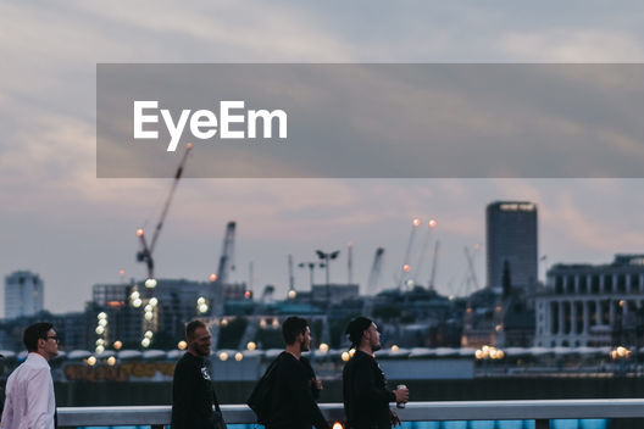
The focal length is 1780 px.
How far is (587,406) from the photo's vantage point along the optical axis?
1978 cm

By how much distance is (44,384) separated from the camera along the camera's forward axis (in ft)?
55.8

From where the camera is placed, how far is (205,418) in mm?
17794

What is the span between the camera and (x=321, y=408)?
781 inches

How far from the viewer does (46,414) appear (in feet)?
55.6

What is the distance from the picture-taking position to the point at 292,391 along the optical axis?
58.2ft

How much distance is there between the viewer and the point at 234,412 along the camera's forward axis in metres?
19.2
